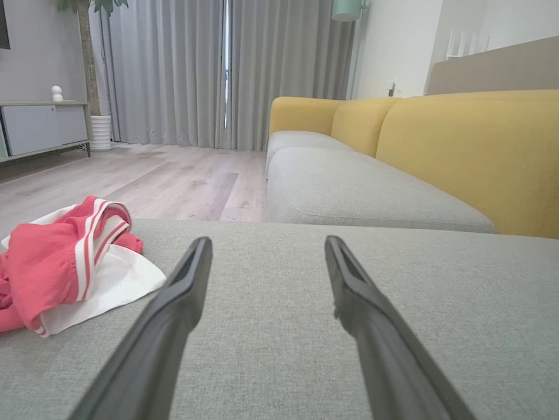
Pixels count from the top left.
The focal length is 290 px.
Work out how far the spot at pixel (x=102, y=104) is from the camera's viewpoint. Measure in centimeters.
Looks like 348.3 centimeters.
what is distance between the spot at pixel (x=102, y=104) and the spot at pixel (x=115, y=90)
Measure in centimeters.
25.0 centimeters or so.
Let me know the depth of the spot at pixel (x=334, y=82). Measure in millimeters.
Approximately 3612 millimeters.
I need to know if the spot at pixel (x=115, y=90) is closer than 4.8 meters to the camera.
yep
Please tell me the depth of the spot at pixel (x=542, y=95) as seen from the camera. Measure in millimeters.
Somewhere near 752 millimeters.
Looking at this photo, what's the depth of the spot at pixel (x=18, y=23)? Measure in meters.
2.109 meters, roughly.
